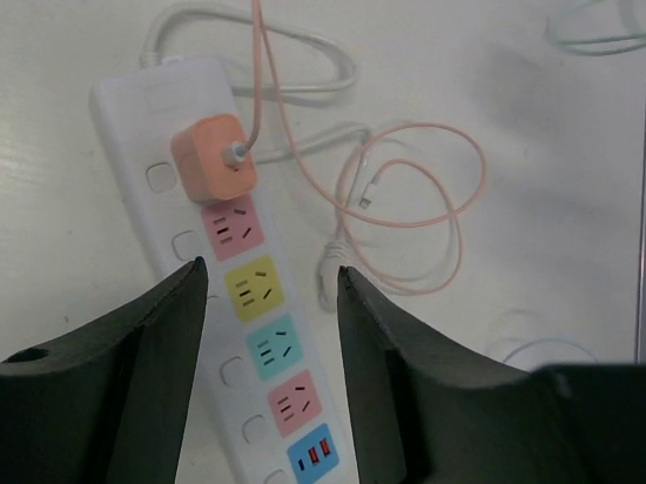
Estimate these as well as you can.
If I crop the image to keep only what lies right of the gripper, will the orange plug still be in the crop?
no
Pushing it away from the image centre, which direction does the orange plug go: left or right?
left
